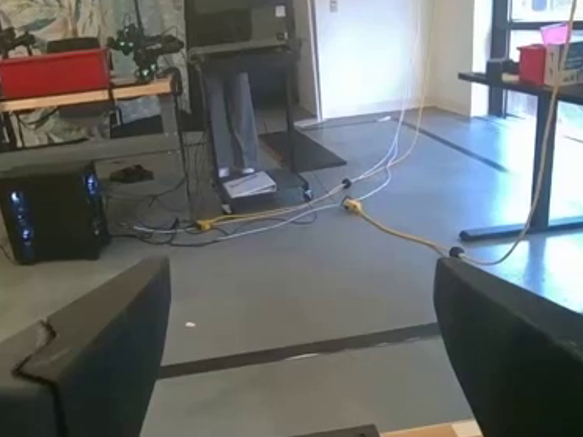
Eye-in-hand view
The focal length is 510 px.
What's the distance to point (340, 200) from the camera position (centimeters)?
311.8
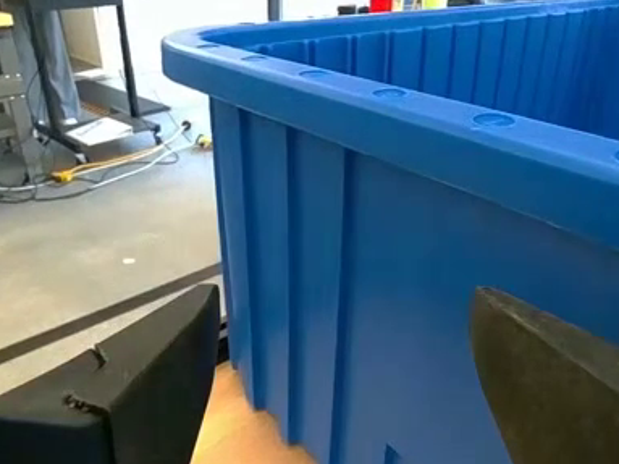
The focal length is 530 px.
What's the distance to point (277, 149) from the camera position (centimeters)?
19.7
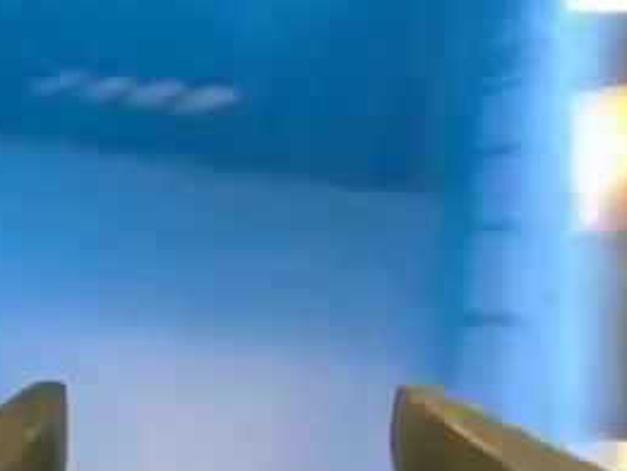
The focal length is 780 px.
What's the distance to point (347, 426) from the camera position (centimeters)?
39.2
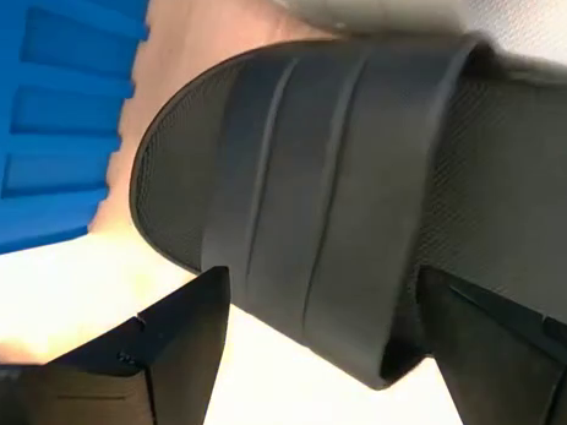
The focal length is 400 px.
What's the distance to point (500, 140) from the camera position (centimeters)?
13.4
